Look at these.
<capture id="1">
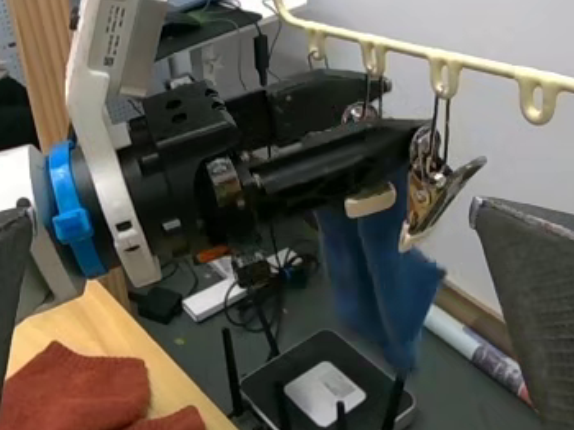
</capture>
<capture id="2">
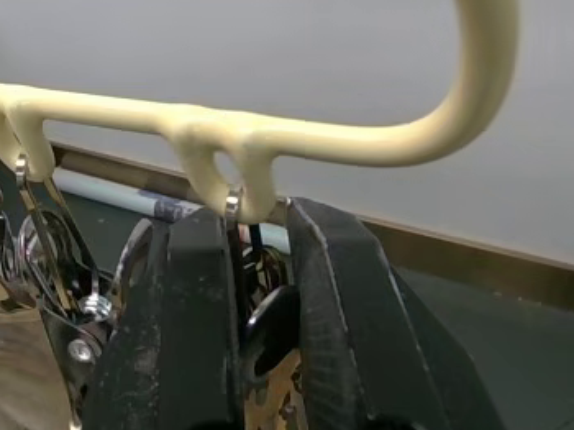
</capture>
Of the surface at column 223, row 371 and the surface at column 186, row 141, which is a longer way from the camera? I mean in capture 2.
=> surface at column 186, row 141
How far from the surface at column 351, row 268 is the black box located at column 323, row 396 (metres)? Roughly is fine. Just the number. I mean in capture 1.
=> 0.87
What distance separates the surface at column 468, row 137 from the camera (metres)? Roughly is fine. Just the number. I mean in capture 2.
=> 0.08
